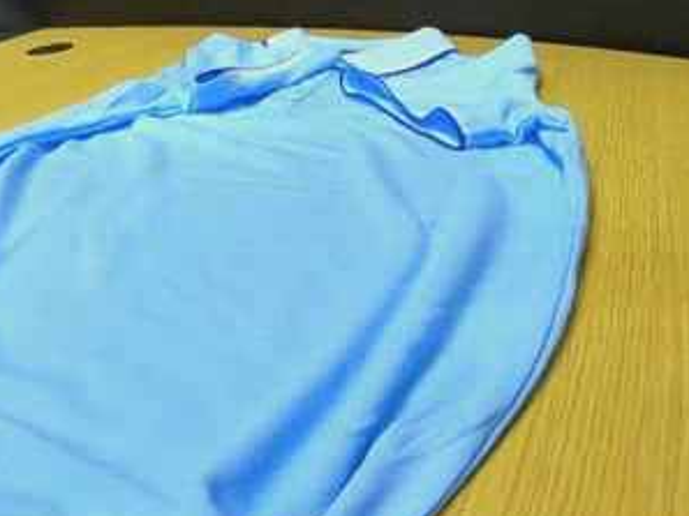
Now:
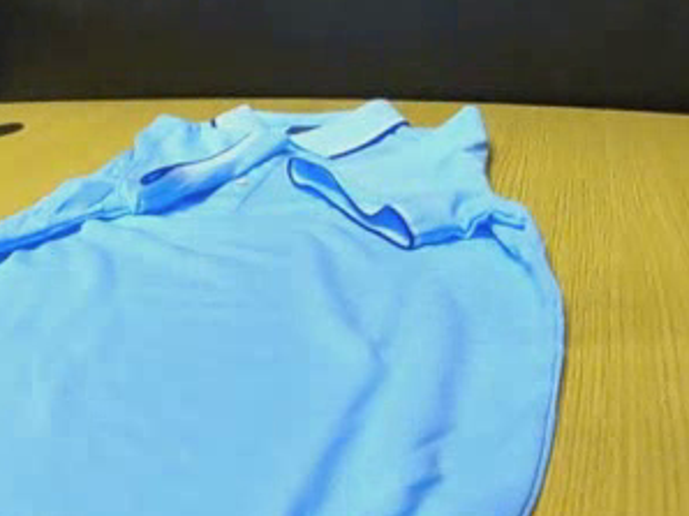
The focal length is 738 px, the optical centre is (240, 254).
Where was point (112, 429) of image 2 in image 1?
[161, 288]
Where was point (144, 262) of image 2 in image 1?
[196, 150]
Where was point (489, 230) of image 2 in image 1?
[536, 136]
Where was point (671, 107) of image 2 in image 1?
out of view
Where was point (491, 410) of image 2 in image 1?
[542, 286]
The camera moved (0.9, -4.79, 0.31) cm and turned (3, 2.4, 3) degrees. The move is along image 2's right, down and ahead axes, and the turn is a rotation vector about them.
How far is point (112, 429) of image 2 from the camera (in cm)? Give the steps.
In image 1: (161, 288)
Lens distortion: too large to triangulate
Depth by eye ≈ 29.1 cm
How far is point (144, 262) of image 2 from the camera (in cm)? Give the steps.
In image 1: (196, 150)
Lens distortion: too large to triangulate
Depth by eye ≈ 41.8 cm
